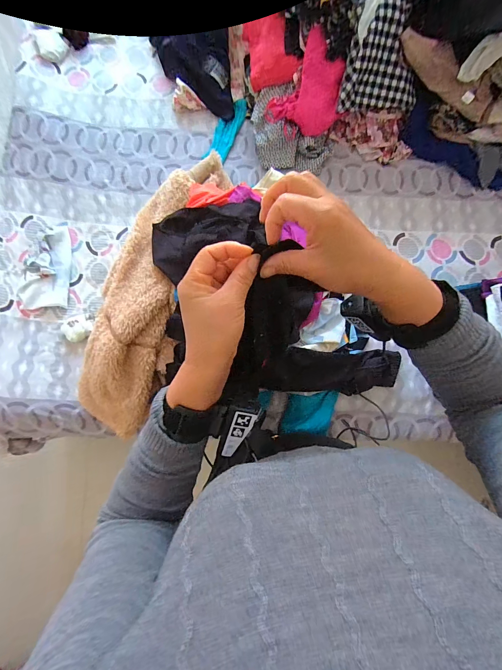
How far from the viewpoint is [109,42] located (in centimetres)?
107.6

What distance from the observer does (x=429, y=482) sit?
21.4 cm

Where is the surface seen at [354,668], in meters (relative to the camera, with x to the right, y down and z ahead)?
(0.046, 0.150, 0.135)

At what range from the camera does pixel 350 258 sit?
0.803 ft

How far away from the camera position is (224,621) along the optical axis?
159 millimetres

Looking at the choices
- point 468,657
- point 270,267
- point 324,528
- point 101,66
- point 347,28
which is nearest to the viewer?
point 468,657

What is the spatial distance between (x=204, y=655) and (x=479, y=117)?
1.313 m

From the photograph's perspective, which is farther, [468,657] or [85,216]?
[85,216]

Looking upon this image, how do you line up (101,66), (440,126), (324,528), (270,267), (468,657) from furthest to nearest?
(101,66) > (440,126) > (270,267) > (324,528) > (468,657)

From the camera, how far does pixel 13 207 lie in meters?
0.938

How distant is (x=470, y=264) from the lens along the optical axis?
0.902 meters

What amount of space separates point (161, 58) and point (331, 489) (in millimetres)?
1386

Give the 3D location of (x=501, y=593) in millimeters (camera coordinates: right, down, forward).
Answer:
(131, 135, 156)

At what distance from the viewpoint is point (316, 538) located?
18.8 cm

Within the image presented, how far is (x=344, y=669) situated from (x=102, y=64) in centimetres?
155.7

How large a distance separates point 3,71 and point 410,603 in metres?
1.510

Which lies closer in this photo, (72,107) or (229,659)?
(229,659)

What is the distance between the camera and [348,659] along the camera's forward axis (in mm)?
138

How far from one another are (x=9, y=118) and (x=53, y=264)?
518 mm

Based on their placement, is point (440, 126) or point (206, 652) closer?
point (206, 652)

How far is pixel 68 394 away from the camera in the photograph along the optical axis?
0.864m

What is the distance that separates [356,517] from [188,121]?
3.959 ft

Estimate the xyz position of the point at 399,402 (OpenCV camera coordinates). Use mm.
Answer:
(421, 189, 845)
